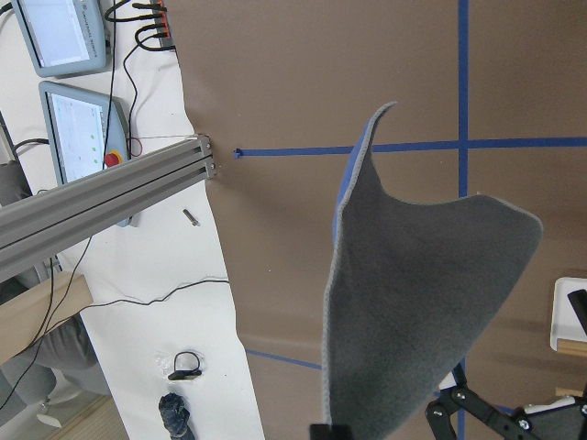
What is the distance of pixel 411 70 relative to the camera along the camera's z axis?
1.635ft

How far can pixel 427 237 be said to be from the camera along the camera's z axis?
28.1 centimetres

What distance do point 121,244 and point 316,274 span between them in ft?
1.965

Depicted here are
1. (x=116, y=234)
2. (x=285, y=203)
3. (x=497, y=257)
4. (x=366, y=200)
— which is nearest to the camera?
(x=366, y=200)

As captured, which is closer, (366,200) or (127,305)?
(366,200)

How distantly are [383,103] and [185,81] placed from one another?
30.8cm

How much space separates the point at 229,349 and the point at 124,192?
61.1 cm

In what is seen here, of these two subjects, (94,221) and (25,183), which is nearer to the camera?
(94,221)

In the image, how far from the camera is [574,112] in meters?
0.442

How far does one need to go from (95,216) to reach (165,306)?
630mm

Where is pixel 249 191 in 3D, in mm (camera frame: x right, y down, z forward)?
(-71, -44, 674)

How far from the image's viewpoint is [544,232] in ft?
1.647

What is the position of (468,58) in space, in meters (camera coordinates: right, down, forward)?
(0.191, -0.177, 0.467)

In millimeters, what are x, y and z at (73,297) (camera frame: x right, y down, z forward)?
(-615, 220, 1180)

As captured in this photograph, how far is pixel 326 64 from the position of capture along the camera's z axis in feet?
1.776

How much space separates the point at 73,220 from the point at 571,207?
559 millimetres

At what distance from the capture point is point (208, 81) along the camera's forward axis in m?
0.629

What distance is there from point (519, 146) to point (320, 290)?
35.9cm

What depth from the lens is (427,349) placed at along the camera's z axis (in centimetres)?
22.7

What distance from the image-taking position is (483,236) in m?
0.293

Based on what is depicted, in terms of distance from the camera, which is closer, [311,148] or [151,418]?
[311,148]

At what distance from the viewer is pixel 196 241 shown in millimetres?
927

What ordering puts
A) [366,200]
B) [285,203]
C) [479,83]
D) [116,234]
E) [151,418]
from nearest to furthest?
1. [366,200]
2. [479,83]
3. [285,203]
4. [116,234]
5. [151,418]
